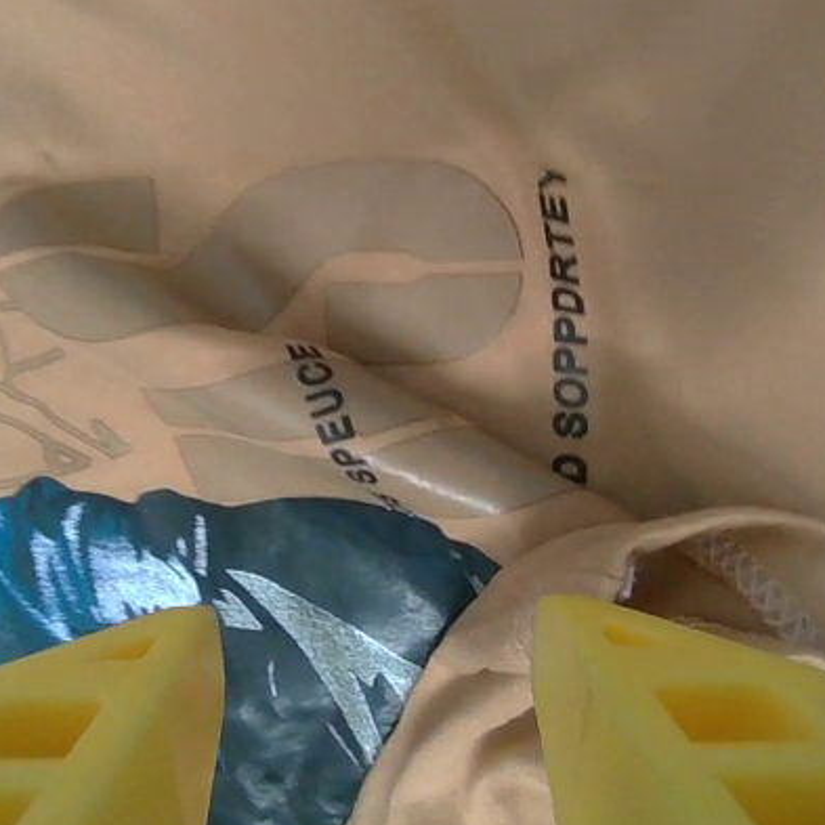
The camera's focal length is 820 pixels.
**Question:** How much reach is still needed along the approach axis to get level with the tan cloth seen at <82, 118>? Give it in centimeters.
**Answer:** 9.5

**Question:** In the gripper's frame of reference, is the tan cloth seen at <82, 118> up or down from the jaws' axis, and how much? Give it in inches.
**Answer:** up: 1.6

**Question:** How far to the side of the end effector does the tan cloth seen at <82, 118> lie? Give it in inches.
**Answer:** left: 2.2

